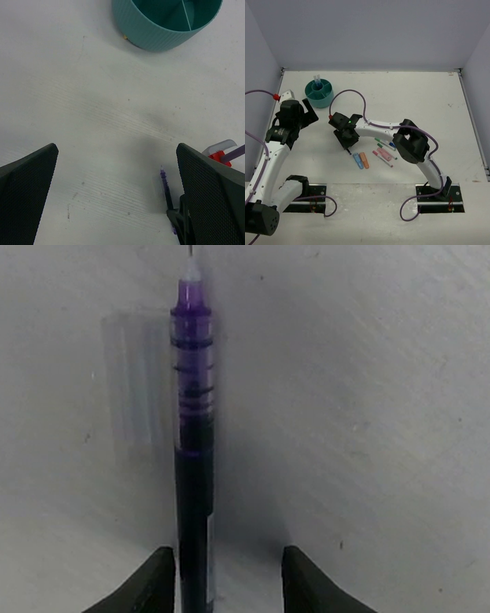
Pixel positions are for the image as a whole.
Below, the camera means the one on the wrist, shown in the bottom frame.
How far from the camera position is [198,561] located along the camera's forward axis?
14.3 centimetres

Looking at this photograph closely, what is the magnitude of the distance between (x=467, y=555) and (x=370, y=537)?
0.027 m

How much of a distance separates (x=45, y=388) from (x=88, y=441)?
17mm

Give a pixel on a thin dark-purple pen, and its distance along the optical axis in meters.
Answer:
(193,487), 0.134 meters

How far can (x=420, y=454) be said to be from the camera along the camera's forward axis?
0.432 feet

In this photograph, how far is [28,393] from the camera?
133 millimetres

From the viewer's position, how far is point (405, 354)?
122mm

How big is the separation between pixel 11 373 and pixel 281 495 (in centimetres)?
7.3

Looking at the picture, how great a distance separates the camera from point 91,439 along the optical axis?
0.137m

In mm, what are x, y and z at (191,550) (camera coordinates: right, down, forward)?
(-14, 32, 141)

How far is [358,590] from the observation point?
15.1 centimetres

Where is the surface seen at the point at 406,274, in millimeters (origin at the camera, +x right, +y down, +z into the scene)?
(33, -32, 115)

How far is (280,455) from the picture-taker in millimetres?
135

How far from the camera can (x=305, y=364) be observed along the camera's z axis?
0.124 m

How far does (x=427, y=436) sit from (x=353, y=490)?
22mm

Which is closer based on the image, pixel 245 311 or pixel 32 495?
pixel 245 311

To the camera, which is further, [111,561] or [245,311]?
[111,561]
